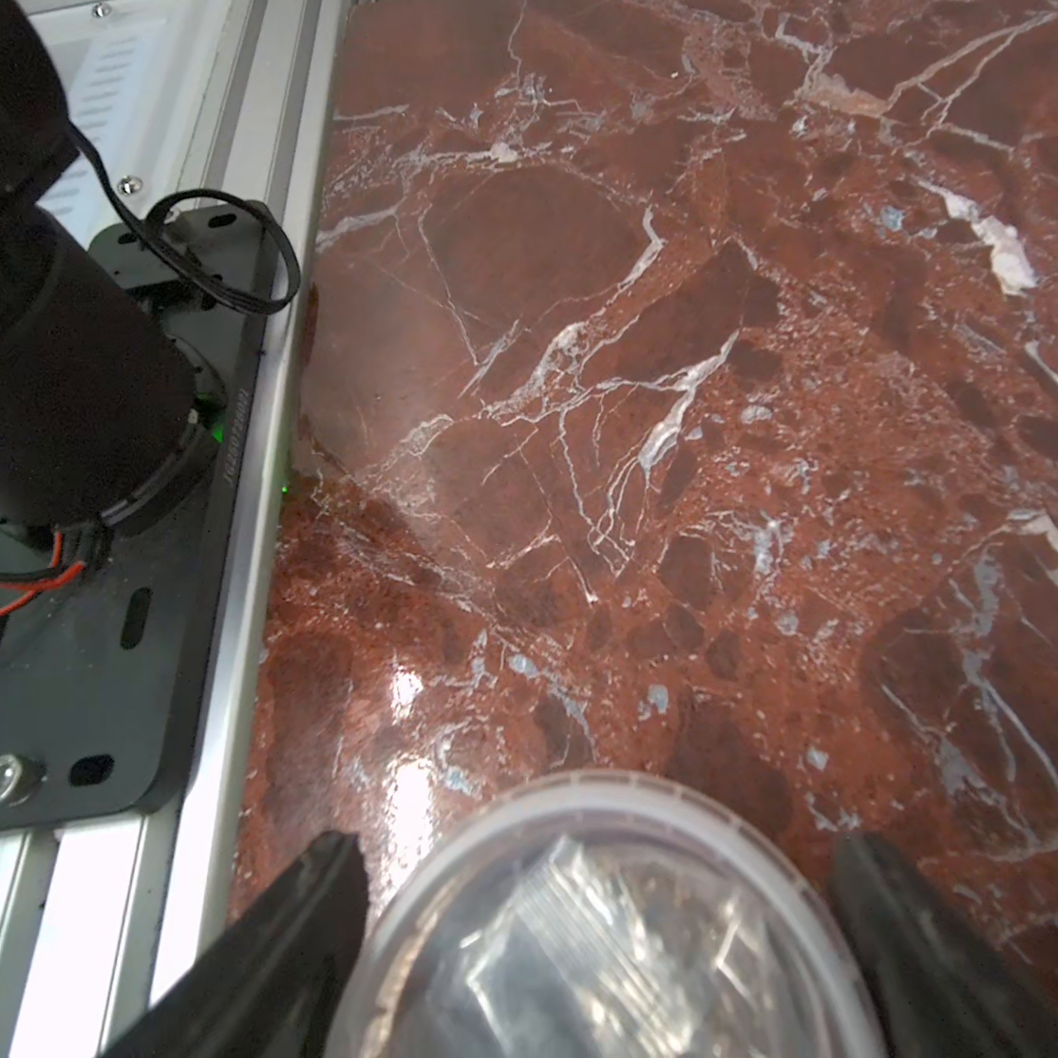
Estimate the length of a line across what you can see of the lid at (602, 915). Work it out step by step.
True span ≈ 6.0 cm
Edges: (383, 915), (828, 915)
Span in the image = 828 - 383 = 445 px
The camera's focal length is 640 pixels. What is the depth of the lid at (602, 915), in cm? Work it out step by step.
Distance from the camera = focal length × true span / span in the image = 640 × 6.0 / 445 = 8.6 cm
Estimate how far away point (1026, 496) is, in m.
0.169
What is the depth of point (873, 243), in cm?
21.4
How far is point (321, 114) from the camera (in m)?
0.283
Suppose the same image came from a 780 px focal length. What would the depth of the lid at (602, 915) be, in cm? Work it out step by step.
Distance from the camera = focal length × true span / span in the image = 780 × 6.0 / 445 = 10.5 cm
